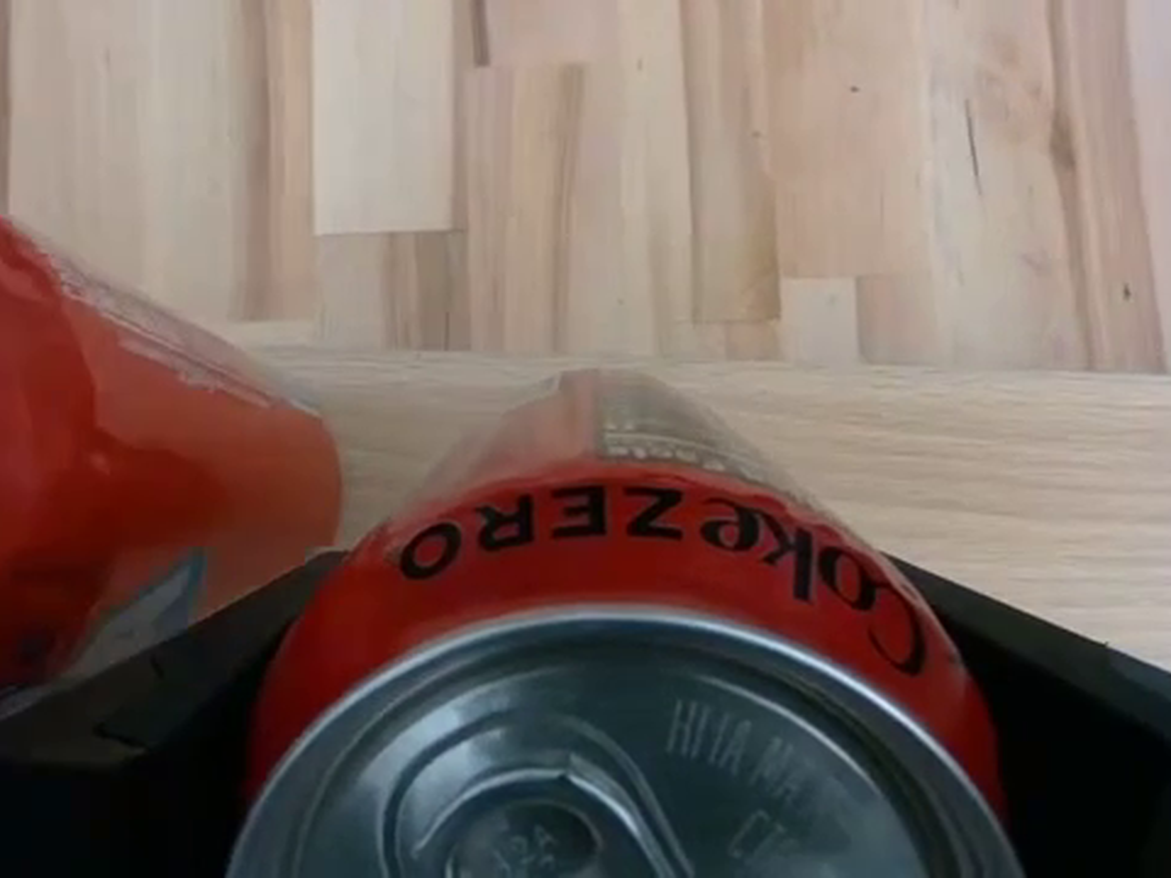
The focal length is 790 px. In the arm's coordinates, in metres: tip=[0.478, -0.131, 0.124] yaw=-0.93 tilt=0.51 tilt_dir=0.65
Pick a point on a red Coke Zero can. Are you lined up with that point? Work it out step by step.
Red Coke Zero can: at (628, 637)
Spot straight below the gripper: (608, 578)
Error right in the picture ≈ -0.004 m
Error up in the picture ≈ -0.003 m
Picture right, in the arm's axes = (cos(yaw), sin(yaw)) = (cos(-0.93), sin(-0.93)) = (0.598, -0.802)
Picture up, in the arm's axes = (-sin(yaw), cos(yaw)) = (0.802, 0.598)
Move = error right × picture right + error up × picture up = -0.004 × (0.598, -0.802) + (-0.003) × (0.802, 0.598) = (-0.005, 0.001) m
New position = tip + move = (0.478, -0.131) + (-0.005, 0.001) = (0.473, -0.130) m
Length of the move = √((-0.005)² + 0.001²) = 0.005 m
Lined up (within 0.02 m)? 0.005 < 0.02, so yes
